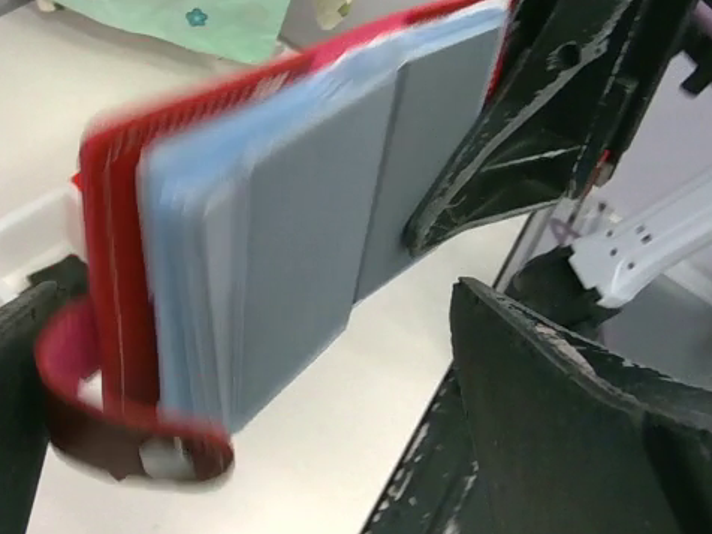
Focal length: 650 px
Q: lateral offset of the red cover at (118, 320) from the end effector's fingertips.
Left: 2.8 centimeters
